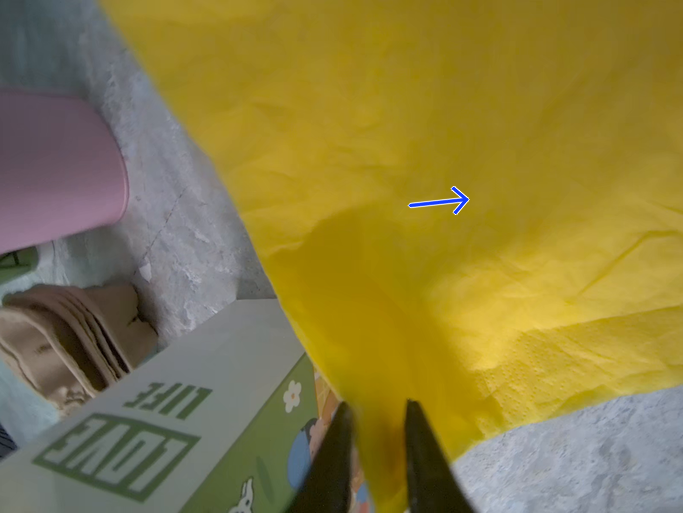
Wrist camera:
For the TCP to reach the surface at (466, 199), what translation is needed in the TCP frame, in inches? right by 1.7 inches, up by 1.9 inches, forward by 2.6 inches
